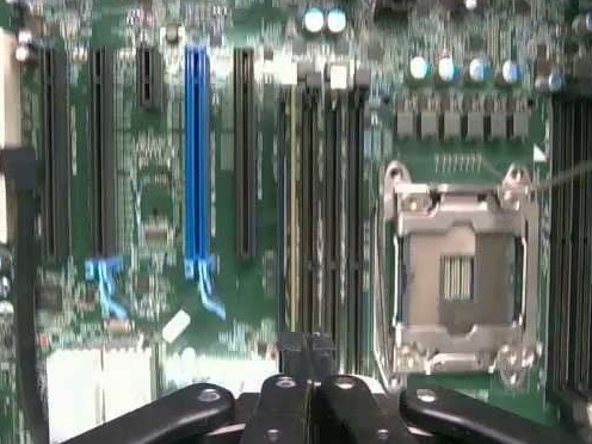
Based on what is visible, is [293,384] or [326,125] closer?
[293,384]

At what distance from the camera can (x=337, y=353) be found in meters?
0.213

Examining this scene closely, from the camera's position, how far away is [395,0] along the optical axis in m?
0.198

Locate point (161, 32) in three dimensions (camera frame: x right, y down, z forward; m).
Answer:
(-0.059, -0.083, 0.200)

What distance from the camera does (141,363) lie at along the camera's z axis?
20.5 centimetres

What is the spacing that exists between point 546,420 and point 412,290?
0.300 feet

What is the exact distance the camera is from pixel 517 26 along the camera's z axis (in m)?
0.211

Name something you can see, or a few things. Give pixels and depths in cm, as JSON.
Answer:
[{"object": "empty processor socket", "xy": [456, 270], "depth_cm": 21.5}]

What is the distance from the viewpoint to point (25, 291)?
0.197 meters

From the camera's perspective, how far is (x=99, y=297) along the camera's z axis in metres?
0.207

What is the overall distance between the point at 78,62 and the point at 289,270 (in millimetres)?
130

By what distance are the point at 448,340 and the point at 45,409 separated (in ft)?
0.596

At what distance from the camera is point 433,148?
212 millimetres

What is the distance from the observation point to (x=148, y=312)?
209 millimetres

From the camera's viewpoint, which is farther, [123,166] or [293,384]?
[123,166]

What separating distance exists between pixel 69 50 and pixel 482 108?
7.27 inches

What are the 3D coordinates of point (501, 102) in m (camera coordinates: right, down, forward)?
(0.093, -0.054, 0.212)
